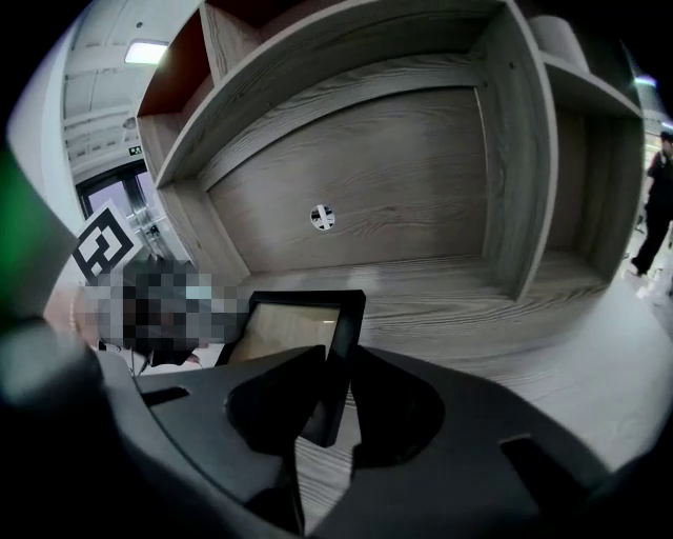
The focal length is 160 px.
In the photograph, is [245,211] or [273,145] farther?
[245,211]

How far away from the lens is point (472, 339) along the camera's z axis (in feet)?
0.457

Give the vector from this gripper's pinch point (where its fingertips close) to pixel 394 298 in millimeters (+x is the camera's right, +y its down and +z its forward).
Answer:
(93, -7, 126)

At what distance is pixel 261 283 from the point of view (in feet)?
1.307

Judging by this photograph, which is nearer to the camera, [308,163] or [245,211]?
[308,163]

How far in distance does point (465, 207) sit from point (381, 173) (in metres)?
0.154

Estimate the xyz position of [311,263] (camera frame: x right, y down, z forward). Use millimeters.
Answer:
(-65, -11, 384)

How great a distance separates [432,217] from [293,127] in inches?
11.04

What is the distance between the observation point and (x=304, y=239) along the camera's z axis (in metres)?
0.349

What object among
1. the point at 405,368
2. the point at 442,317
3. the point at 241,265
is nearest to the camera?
the point at 405,368

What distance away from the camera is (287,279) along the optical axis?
1.236ft

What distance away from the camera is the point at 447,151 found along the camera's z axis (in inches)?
7.02

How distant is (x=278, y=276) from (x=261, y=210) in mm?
173

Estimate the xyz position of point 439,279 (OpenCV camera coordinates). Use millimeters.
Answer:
(164, 19, 233)

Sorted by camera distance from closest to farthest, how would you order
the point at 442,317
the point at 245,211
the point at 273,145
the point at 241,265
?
1. the point at 442,317
2. the point at 273,145
3. the point at 245,211
4. the point at 241,265

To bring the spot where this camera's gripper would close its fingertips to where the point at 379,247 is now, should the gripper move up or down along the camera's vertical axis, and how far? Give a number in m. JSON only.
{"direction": "up", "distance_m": 0.093}

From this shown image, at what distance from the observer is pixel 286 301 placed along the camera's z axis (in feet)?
0.484

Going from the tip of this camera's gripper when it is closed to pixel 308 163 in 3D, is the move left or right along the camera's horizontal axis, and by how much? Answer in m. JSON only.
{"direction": "left", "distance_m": 0.046}

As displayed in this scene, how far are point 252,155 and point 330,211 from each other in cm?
19.9

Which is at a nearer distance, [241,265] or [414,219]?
[414,219]

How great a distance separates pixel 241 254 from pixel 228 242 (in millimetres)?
52

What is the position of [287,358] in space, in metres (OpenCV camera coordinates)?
(-0.028, 0.050, 0.079)

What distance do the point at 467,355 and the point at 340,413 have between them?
14.2 cm

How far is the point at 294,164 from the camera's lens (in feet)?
0.841

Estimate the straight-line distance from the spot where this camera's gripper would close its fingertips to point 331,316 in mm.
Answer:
23

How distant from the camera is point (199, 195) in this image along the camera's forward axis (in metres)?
0.321

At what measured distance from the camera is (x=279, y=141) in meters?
0.234
